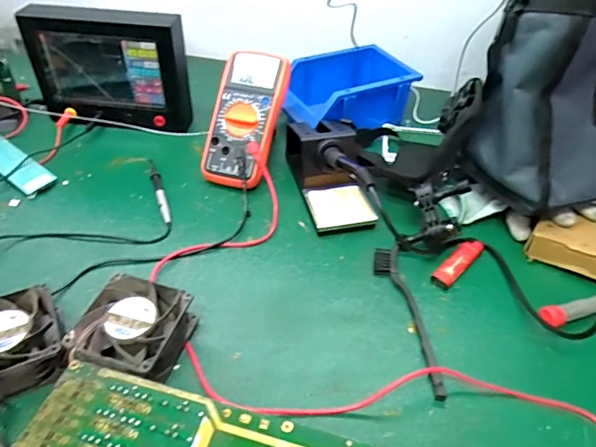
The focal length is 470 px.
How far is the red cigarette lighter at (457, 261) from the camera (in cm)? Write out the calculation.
Edges: (478, 241), (437, 285)
Physical span across the line of sight ≈ 6.3 cm
Span in pixels = √((478 - 437)² + (285 - 241)²) = 60 px
Depth = focal length · physical span / span in pixels = 470 · 6.3 / 60 = 49.4 cm
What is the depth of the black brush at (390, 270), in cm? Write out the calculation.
Edges: (385, 248), (436, 399)
Physical span across the line of sight ≈ 15.0 cm
Span in pixels = √((436 - 385)² + (399 - 248)²) = 159 px
Depth = focal length · physical span / span in pixels = 470 · 15.0 / 159 = 44.3 cm
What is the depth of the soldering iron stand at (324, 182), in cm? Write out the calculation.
Edges: (322, 121), (351, 229)
Physical span across the line of sight ≈ 13.4 cm
Span in pixels = √((351 - 322)² + (229 - 121)²) = 112 px
Depth = focal length · physical span / span in pixels = 470 · 13.4 / 112 = 56.2 cm
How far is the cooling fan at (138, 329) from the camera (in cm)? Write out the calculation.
Edges: (82, 314), (185, 344)
Physical span across the line of sight ≈ 9.3 cm
Span in pixels = √((185 - 82)² + (344 - 314)²) = 107 px
Depth = focal length · physical span / span in pixels = 470 · 9.3 / 107 = 40.9 cm
